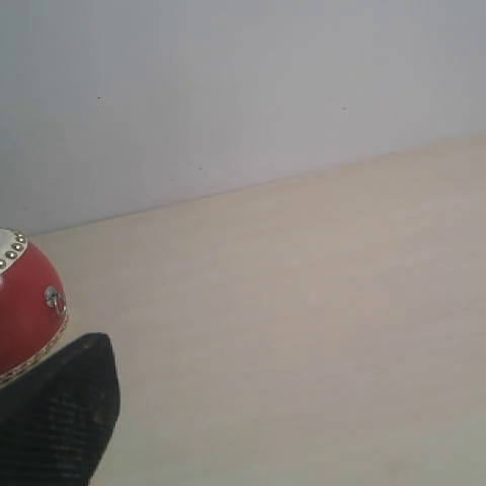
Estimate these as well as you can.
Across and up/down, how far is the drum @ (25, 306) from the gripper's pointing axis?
242 millimetres left / 147 millimetres down

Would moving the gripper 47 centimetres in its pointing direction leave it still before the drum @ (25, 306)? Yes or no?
no

